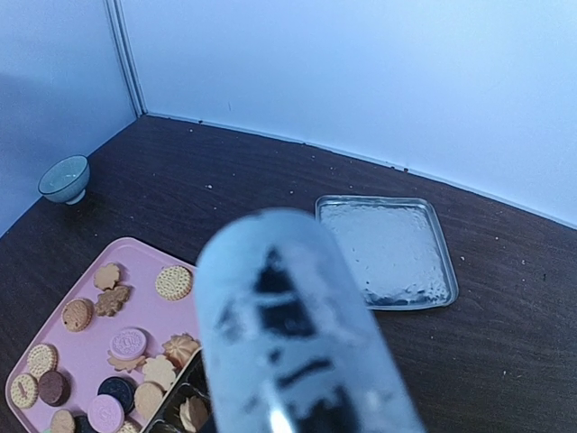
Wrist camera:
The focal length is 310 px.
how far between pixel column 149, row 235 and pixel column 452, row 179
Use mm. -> 535 mm
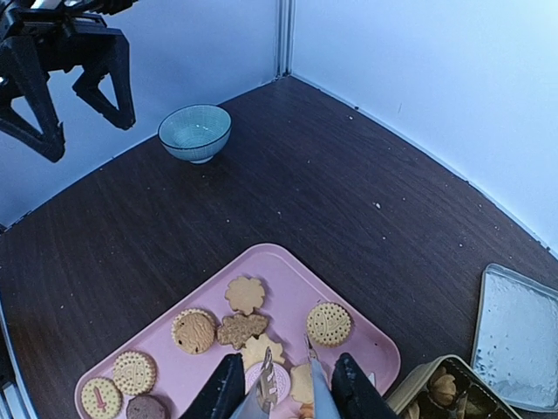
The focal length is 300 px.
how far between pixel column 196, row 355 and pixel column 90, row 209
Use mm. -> 275 mm
